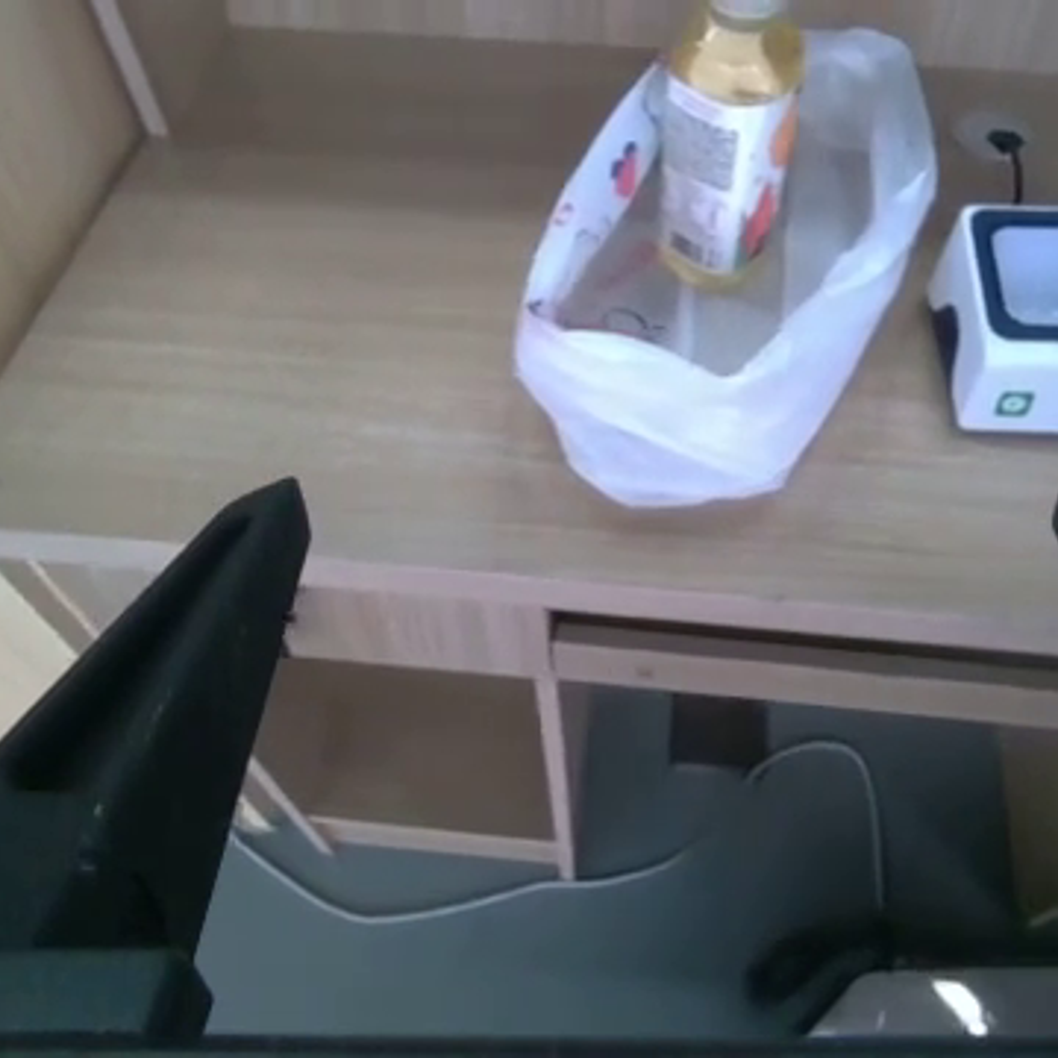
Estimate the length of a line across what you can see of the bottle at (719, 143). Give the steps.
True size ≈ 6.9 cm
Edge pixels: (665, 139), (791, 149)
Size in the image = √((791 - 665)² + (149 - 139)²) = 126 px
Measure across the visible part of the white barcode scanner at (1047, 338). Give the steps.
True size ≈ 12.4 cm
Edge pixels: (1047, 210), (1047, 433)
Size in the image = 433 - 210 = 223 px
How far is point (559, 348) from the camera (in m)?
0.443
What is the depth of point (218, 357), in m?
0.564
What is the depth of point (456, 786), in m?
1.040
